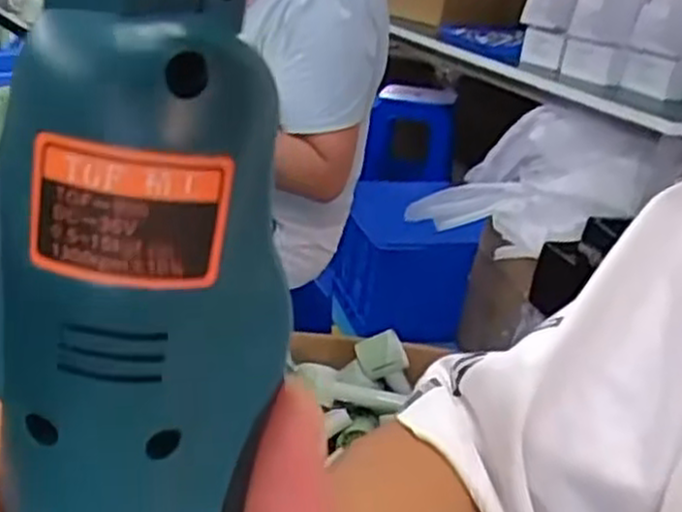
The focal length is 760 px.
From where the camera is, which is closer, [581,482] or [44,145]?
[44,145]

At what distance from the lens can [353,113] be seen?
3.637 feet

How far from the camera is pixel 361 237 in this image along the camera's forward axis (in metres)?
2.057

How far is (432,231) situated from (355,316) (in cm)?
41.1

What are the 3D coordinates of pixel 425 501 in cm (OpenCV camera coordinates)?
(3.3, 10.5, 33.5)

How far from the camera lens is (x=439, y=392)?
391 millimetres

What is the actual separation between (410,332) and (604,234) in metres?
0.932

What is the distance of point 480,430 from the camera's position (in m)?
0.355

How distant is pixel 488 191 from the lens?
1.850 meters

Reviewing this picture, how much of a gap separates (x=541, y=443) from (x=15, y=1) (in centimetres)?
175.8

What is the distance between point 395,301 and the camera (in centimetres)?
222.2

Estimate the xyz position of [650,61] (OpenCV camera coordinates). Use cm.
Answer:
(53.9, -34.9, 159.5)

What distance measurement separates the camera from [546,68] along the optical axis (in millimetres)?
1729

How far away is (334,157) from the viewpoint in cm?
114.0

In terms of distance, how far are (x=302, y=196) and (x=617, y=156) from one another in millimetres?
738

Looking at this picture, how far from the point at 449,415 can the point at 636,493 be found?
0.084 meters

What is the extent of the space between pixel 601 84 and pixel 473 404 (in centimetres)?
143.1

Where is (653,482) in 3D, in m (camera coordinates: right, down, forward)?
(0.112, 0.086, 0.316)

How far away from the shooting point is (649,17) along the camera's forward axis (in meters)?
1.588
